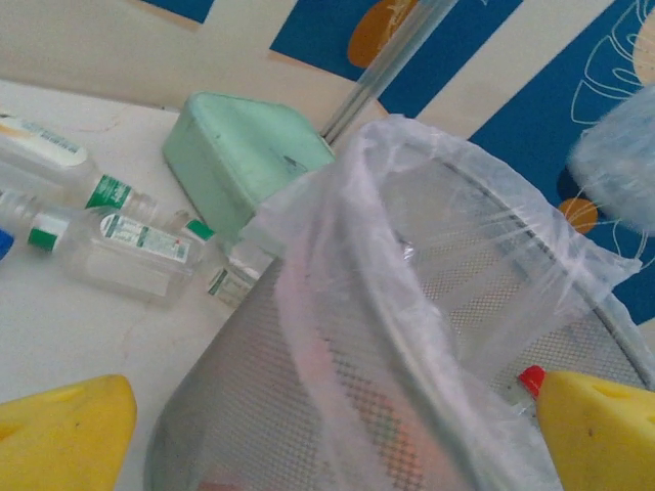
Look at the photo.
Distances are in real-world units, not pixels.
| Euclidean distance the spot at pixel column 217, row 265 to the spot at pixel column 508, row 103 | 59 centimetres |
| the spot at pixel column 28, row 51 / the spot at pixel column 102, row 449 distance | 56 centimetres |
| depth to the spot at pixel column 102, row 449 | 8 centimetres |
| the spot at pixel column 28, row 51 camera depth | 47 centimetres |
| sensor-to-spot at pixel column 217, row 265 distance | 42 centimetres |
